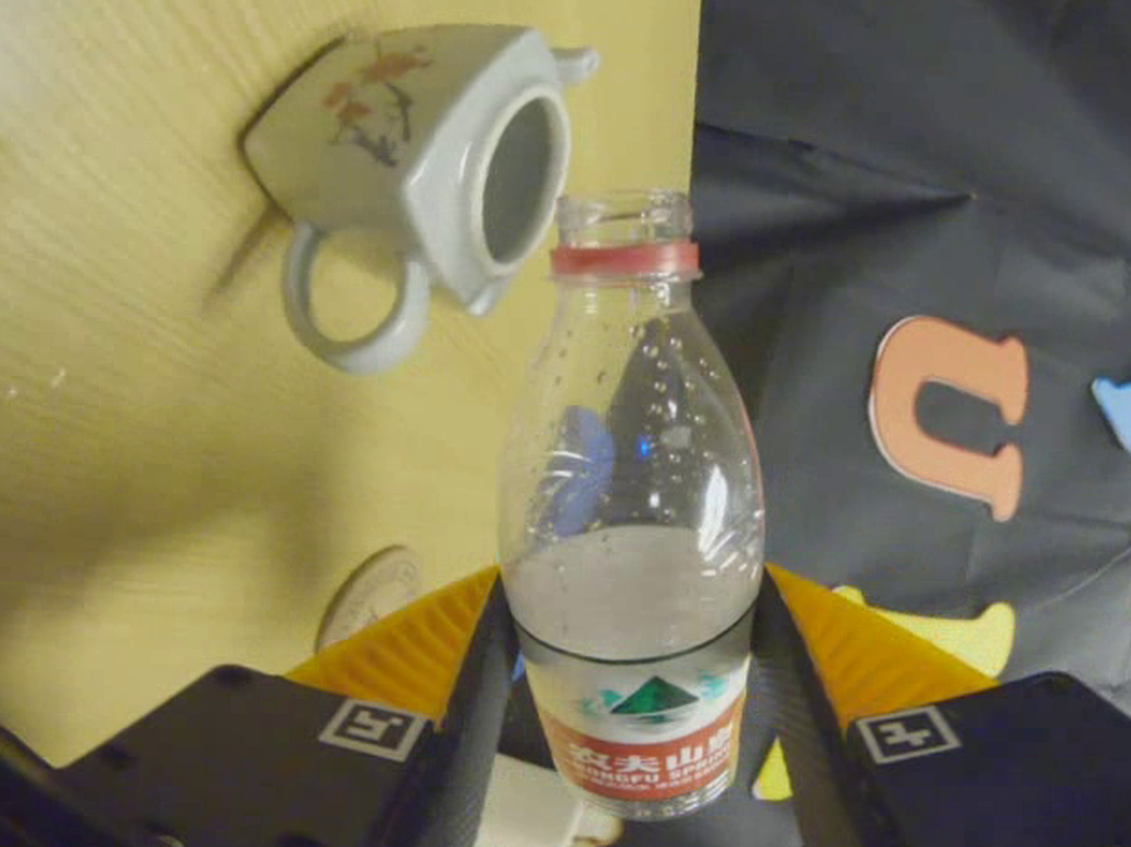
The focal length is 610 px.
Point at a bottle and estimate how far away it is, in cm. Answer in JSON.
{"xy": [629, 455], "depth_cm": 11.0}
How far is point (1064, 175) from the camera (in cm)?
78.4
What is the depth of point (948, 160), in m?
0.814
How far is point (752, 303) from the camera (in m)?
0.822
